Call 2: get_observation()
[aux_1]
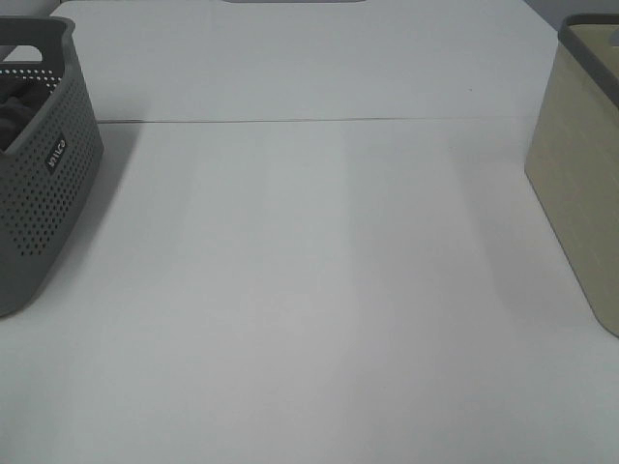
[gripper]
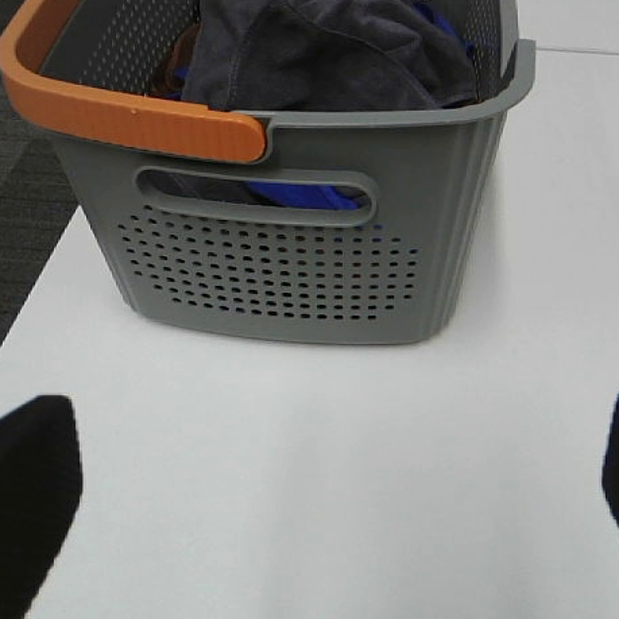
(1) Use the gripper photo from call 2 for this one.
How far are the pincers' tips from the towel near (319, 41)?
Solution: around 36.9 cm
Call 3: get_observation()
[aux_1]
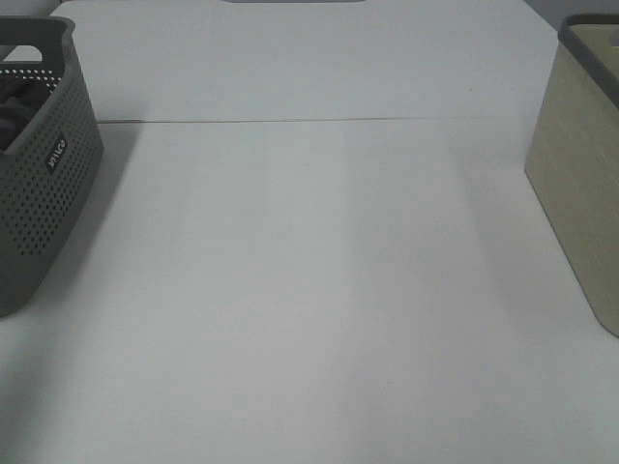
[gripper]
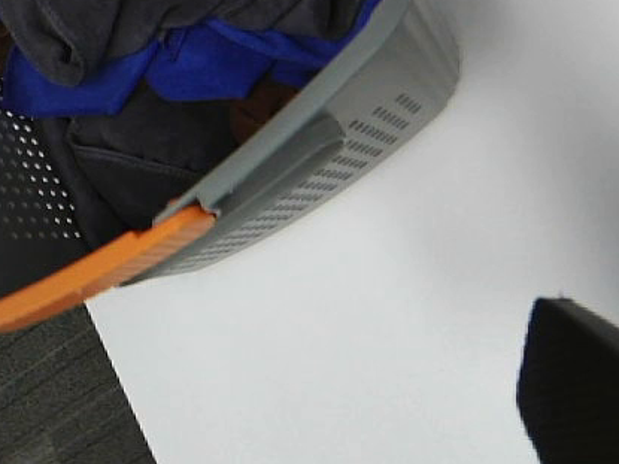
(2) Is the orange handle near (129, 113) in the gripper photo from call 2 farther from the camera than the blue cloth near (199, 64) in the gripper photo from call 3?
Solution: no
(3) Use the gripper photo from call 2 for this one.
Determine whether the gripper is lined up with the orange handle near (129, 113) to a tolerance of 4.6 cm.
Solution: no
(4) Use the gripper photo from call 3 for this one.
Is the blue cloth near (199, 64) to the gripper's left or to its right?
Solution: left
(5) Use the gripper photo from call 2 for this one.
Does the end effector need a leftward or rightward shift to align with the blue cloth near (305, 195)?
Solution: left
